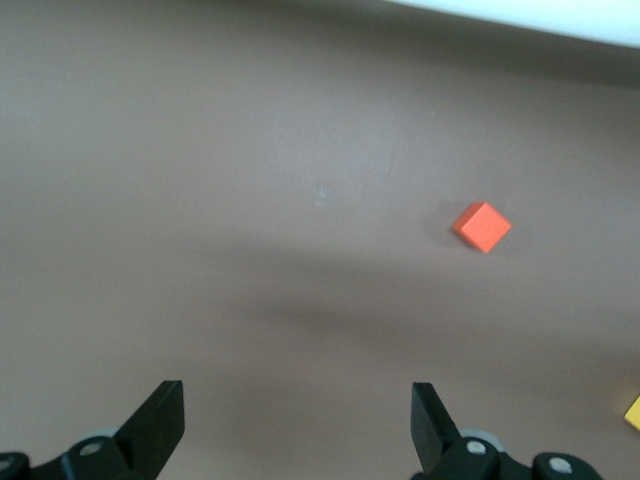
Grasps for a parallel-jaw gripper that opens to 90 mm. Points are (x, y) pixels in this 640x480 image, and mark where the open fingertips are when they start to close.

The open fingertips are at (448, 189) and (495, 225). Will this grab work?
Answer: No

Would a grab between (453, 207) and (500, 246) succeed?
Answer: Yes

